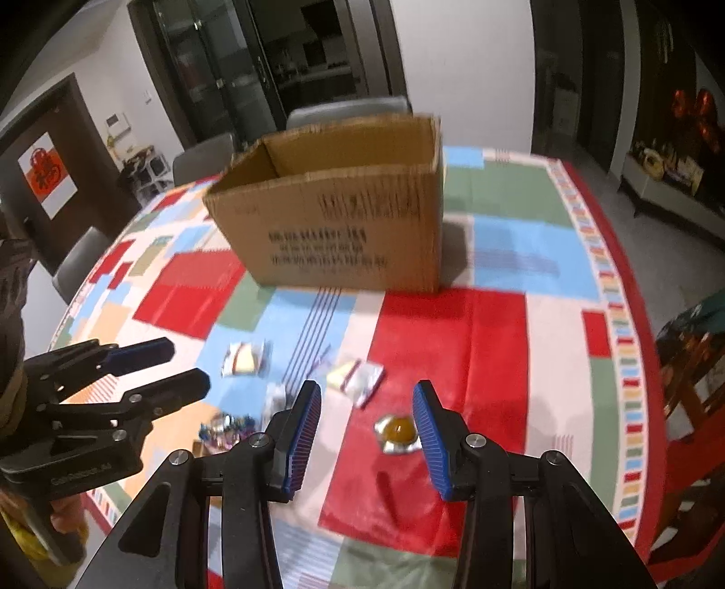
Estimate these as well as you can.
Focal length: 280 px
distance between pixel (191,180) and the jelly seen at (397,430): 105 cm
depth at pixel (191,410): 26 cm
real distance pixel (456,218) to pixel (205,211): 56 cm
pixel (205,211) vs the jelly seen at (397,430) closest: the jelly seen at (397,430)
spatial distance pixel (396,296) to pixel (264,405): 18 cm
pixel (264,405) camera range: 25 cm
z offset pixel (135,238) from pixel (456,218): 27 cm
